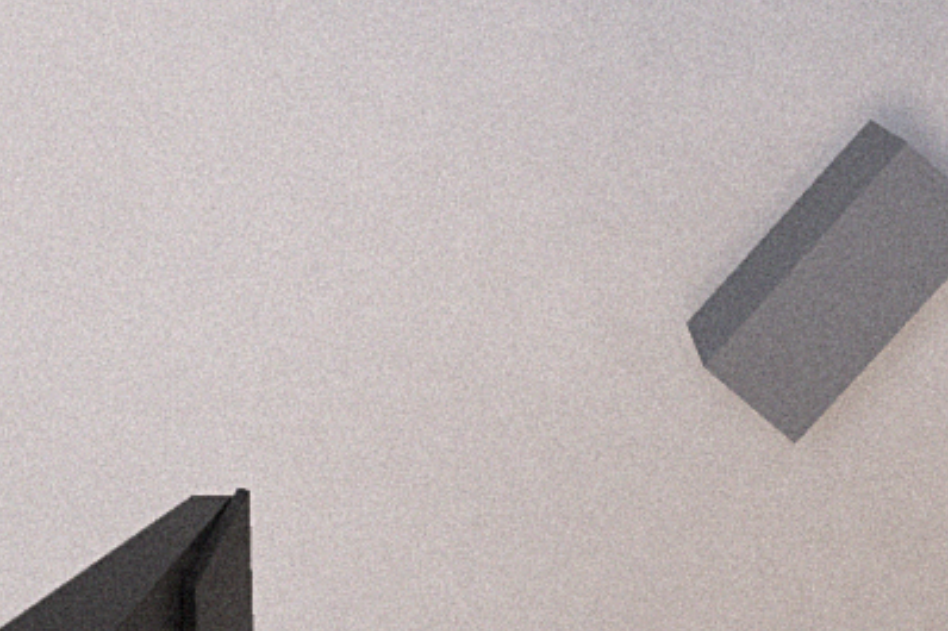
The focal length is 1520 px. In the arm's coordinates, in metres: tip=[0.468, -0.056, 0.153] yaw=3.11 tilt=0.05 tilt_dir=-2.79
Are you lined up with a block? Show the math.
Block: pixel (837, 279)
Where the gripper would land: (645, 179)
Offset right in the image ≈ 0.031 m
Offset up in the image ≈ -0.012 m
Image right, in the arm's axes = (cos(yaw), sin(yaw)) = (cos(3.11), sin(3.11)) = (-1.000, 0.032)
Image up, in the arm's axes = (-sin(yaw), cos(yaw)) = (-0.032, -1.000)
Move = offset right * image right + offset up * image up = 0.031 * (-1.000, 0.032) + (-0.012) * (-0.032, -1.000) = (-0.031, 0.013) m
Target = tip + move = (0.468, -0.056) + (-0.031, 0.013) = (0.437, -0.043) m
Length of the move = sqrt((-0.031)^2 + 0.013^2) = 0.034 m
Lined up (within 0.02 m)? 0.034 >= 0.02, so no
